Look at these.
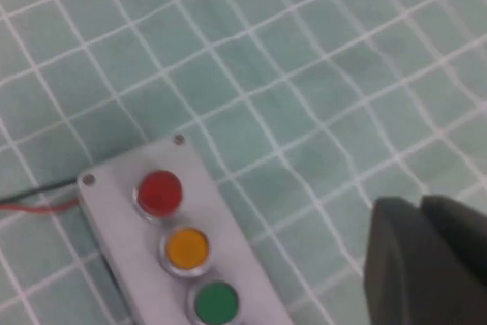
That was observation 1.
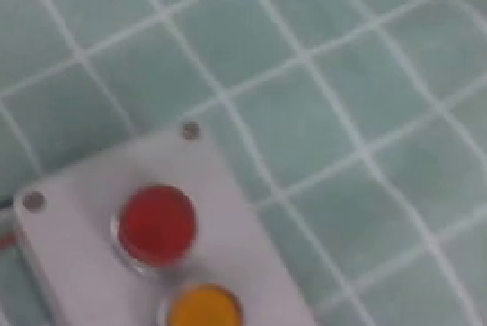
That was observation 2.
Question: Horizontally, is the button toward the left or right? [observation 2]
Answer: Left

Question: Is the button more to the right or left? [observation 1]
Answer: Left

